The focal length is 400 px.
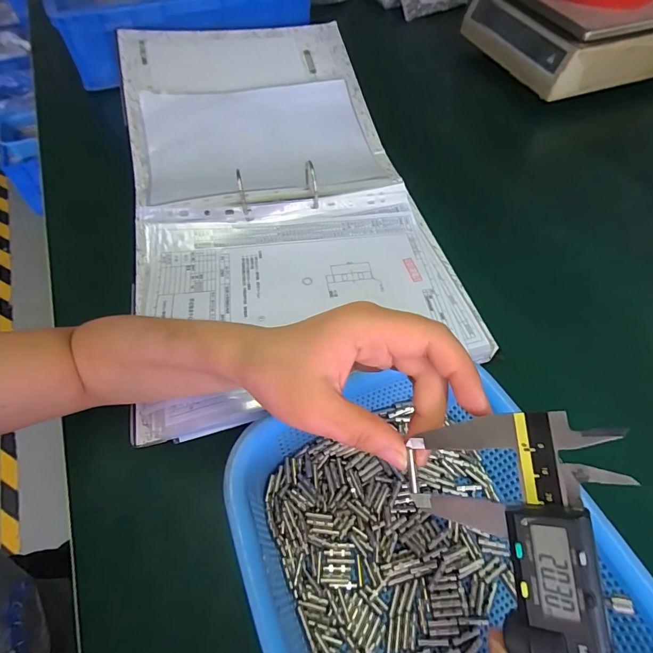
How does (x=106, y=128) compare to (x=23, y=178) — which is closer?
(x=106, y=128)

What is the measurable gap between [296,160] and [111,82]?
0.333 m

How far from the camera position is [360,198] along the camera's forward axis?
0.475 m

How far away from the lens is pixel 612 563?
0.815 ft

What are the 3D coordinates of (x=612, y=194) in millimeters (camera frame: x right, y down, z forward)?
(410, -189, 577)

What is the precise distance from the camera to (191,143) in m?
0.527

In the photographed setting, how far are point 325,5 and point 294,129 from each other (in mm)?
449

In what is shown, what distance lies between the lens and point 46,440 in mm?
1007

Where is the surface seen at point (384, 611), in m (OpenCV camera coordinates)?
(0.039, 0.195, 0.275)

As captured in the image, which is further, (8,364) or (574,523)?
(8,364)

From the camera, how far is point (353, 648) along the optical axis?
0.262 meters

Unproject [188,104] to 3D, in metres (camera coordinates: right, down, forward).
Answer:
(-0.184, -0.298, 0.540)

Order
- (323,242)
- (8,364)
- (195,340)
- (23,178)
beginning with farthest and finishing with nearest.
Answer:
(23,178)
(323,242)
(8,364)
(195,340)

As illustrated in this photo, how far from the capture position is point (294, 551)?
29.0 centimetres

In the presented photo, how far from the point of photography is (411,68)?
86.8 centimetres

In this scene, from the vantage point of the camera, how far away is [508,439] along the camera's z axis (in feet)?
0.558

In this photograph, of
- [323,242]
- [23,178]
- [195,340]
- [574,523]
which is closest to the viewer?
[574,523]

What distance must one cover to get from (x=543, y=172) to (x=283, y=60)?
43.3 centimetres

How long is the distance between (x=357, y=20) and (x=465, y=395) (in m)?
0.930

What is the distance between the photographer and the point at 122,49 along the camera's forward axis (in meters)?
0.550

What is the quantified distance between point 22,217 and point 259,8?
44.89 inches

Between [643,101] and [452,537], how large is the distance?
0.769 m

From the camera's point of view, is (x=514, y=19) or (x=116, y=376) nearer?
(x=116, y=376)
